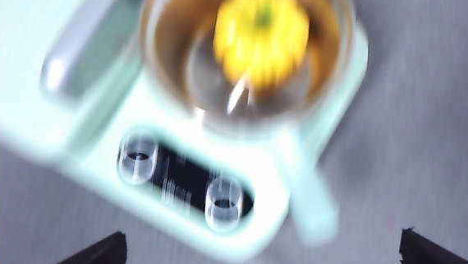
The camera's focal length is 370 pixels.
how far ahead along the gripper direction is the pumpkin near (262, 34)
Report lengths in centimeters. roughly 20.6 centimeters
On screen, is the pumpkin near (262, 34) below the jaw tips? no
